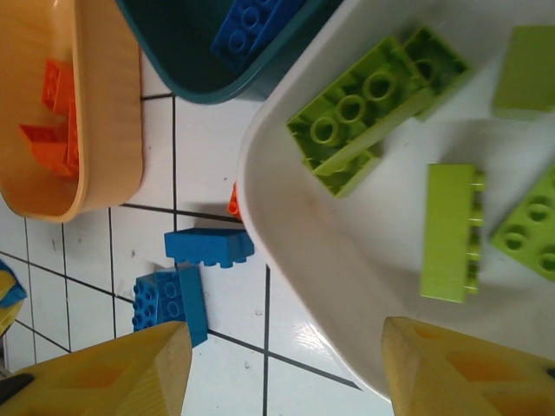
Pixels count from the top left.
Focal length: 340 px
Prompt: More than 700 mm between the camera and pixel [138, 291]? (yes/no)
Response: No.

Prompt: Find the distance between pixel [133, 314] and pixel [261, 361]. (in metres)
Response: Best guess: 0.162 m.

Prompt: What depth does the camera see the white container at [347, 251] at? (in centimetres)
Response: The depth is 22.0 cm.

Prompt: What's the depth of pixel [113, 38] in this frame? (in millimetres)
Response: Maybe 276 mm.

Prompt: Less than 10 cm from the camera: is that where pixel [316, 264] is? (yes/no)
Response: No.

